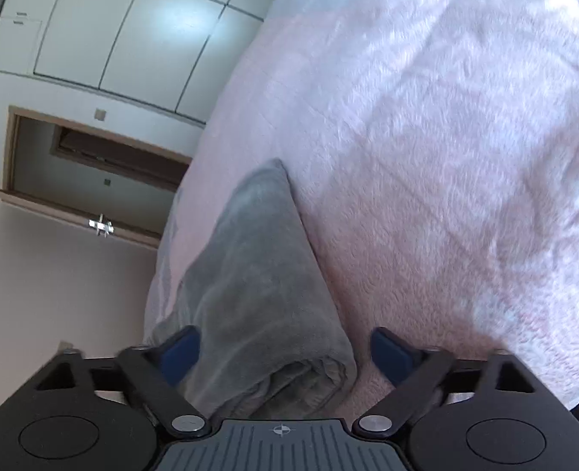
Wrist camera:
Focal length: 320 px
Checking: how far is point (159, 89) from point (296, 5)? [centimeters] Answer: 155.6 centimetres
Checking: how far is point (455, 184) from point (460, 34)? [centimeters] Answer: 12.0 centimetres
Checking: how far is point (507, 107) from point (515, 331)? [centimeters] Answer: 11.0 centimetres
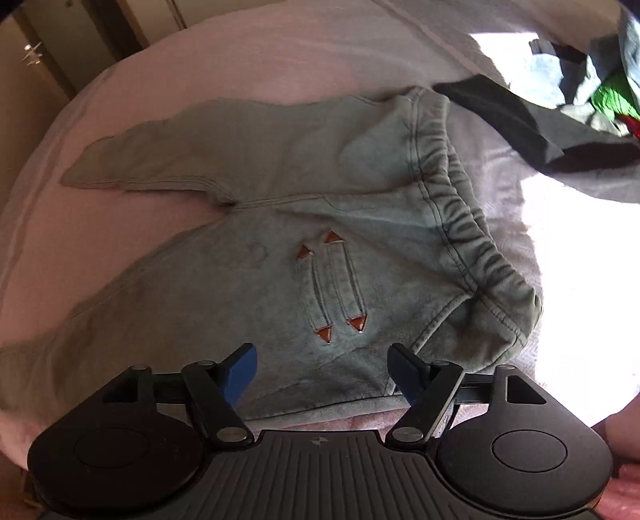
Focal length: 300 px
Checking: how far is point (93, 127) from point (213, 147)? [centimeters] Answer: 59.7 centimetres
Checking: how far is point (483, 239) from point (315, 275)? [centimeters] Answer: 17.7 centimetres
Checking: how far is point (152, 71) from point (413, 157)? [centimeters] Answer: 92.6 centimetres
